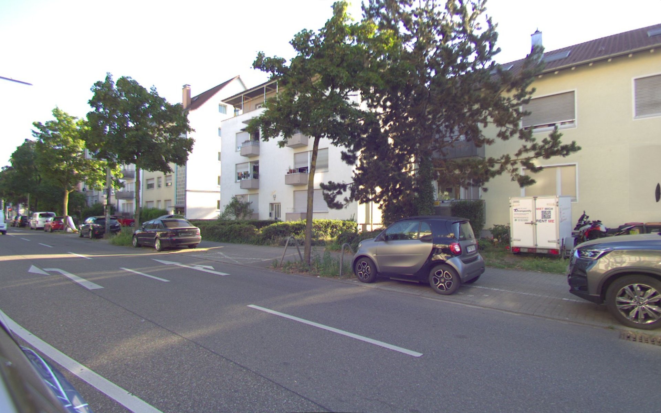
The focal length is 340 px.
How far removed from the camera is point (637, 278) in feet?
15.5

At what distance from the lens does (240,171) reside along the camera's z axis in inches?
1231

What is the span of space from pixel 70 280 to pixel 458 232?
27.7 ft

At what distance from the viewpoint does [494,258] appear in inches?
439

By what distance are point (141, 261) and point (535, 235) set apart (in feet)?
42.4

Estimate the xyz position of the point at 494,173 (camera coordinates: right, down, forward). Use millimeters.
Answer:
(5512, -1016, 11200)

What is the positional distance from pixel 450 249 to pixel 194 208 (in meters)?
34.7

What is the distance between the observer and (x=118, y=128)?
19678 mm

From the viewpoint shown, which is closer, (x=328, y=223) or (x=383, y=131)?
(x=383, y=131)

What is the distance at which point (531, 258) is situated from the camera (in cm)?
1100

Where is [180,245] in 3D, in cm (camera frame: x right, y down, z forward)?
(-621, 169, 1475)

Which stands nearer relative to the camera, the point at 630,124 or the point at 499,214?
the point at 630,124

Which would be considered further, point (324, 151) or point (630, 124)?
point (324, 151)

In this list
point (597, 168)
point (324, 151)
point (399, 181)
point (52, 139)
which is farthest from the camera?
point (52, 139)

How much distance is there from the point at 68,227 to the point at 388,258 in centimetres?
3219

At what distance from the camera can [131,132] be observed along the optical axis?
18972 millimetres

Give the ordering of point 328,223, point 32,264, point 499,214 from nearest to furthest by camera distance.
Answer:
point 32,264, point 499,214, point 328,223

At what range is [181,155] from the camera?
713 inches

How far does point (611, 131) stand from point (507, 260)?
822cm

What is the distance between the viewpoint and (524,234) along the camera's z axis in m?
10.7

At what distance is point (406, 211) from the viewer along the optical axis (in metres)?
16.5

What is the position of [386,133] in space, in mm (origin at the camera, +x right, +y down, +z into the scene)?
(2227, -2545, 12483)

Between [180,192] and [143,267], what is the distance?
29619mm
